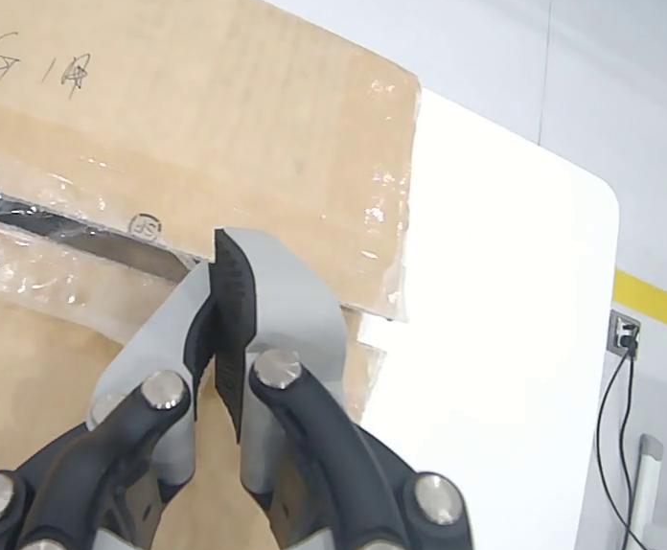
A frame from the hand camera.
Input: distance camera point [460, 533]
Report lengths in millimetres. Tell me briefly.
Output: From the lens, point [460, 533] is about 74 millimetres away.
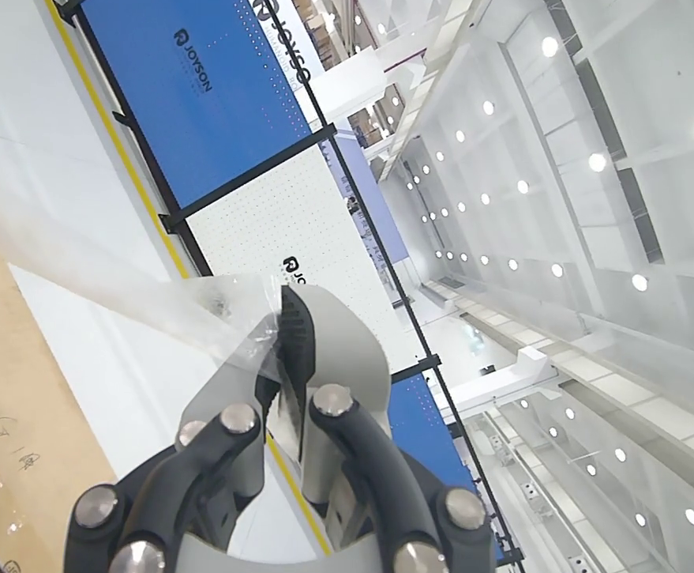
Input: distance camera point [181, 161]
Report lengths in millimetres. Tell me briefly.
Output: From the lens, point [181, 161] is about 2271 millimetres away.
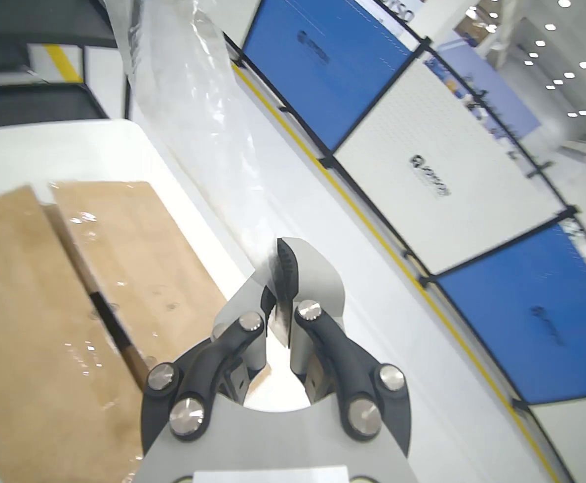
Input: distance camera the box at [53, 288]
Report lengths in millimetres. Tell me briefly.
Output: From the lens, the box at [53, 288] is about 202 millimetres away.
